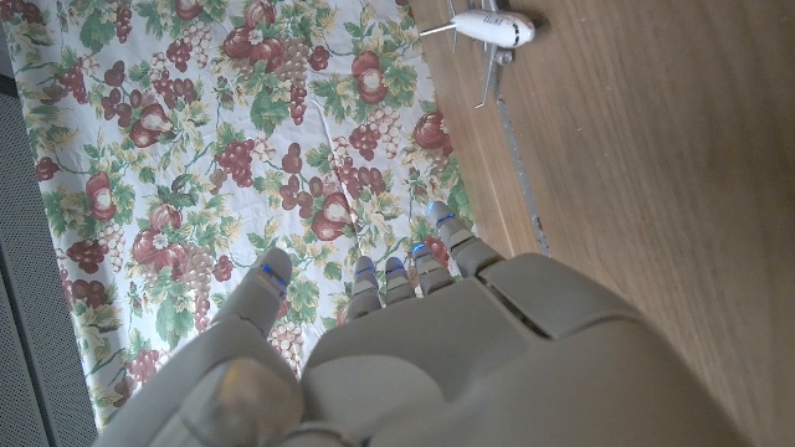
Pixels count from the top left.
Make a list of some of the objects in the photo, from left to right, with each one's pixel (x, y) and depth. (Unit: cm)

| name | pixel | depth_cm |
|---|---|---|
| floral fruit-print tablecloth | [174, 144] | 56.0 |
| white toy airplane | [499, 32] | 18.0 |

